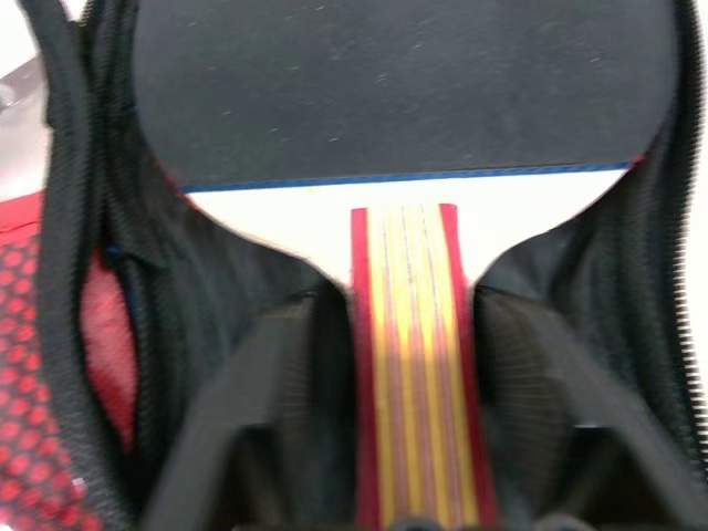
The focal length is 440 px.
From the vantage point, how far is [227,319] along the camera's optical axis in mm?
97

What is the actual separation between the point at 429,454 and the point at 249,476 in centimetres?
3.1

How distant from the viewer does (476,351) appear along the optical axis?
0.09 meters

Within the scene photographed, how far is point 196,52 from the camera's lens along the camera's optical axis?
0.392 ft

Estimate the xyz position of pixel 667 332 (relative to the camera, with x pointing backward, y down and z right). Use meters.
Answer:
(-0.100, 0.015, 0.074)

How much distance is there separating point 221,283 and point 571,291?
7.9cm

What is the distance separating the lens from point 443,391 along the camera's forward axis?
0.08 m

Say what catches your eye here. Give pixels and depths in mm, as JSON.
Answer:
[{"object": "table tennis paddle", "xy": [397, 89], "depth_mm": 115}]

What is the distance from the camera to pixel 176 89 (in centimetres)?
11.4

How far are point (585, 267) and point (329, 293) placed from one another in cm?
6.0

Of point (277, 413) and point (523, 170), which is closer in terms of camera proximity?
point (277, 413)

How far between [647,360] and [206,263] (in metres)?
0.10

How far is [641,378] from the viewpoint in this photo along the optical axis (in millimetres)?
94

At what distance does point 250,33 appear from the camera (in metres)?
0.12

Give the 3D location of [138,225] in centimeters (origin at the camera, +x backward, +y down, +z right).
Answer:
(-10.2, -1.0, -5.0)

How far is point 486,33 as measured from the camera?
115 millimetres

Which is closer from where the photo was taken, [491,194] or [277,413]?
[277,413]
